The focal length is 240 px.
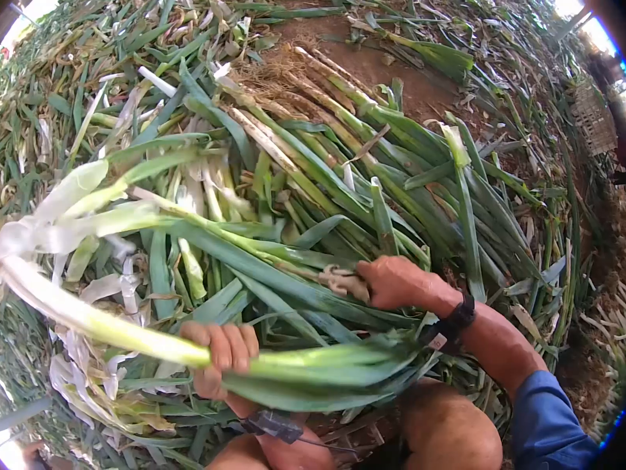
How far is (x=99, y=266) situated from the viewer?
355mm

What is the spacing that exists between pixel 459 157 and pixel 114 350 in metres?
0.905

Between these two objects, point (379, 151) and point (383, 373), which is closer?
point (383, 373)

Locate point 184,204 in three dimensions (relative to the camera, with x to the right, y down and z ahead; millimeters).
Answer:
(-286, -69, 484)

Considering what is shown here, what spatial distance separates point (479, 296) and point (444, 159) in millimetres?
359

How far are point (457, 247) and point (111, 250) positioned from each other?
0.818 metres

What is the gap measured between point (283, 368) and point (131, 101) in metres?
0.777

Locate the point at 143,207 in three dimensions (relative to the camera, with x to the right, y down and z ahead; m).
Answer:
(-0.269, -0.045, 0.313)

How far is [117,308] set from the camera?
36.9cm

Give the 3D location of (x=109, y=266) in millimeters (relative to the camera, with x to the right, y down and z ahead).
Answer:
(-444, 69, 383)

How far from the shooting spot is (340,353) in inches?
11.87

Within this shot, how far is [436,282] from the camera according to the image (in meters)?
0.317

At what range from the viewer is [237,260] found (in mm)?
476

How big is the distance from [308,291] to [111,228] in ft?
1.293

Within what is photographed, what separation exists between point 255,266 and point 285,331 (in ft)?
0.612

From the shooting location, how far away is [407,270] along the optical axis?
340 mm

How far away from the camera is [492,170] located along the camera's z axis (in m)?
0.585

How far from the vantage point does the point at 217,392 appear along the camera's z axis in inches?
8.08

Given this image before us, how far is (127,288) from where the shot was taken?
0.377 m
